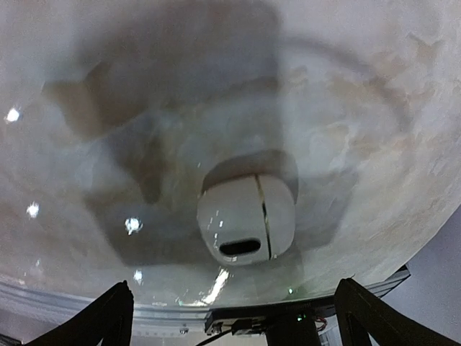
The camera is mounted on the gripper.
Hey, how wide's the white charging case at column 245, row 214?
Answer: About 44 mm.
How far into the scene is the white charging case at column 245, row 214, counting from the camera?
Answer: About 101 mm.
